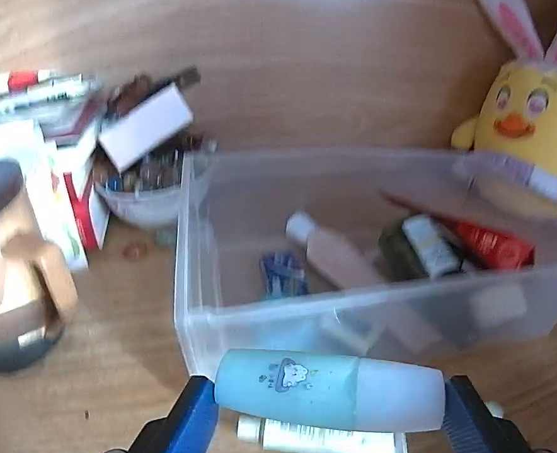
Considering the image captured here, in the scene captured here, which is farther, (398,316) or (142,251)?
(142,251)

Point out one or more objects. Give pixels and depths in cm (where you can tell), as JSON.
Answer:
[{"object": "plush chick", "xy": [539, 135], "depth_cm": 30.3}, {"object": "tabletop", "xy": [16, 431], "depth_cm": 16.9}, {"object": "tube", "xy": [325, 437]}]

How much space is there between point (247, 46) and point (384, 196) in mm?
190

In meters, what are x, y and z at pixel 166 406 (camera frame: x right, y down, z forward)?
(-0.065, 0.097, 0.194)

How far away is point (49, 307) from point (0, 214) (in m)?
0.072

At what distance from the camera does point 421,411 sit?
96 millimetres

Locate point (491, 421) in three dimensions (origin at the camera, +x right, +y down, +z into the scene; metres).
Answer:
(0.054, 0.049, 0.078)

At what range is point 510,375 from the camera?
20.5 cm

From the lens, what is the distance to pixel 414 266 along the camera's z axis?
241 mm

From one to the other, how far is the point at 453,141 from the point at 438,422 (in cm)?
40.4

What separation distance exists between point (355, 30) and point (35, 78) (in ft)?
0.998

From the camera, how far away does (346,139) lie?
1.363 ft

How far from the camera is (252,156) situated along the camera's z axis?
0.282 metres

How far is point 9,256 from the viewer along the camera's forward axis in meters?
0.171

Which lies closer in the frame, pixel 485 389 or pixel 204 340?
pixel 204 340

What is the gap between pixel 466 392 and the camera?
93mm

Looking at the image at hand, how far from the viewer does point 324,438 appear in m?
0.168

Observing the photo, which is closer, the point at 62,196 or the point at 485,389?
the point at 485,389
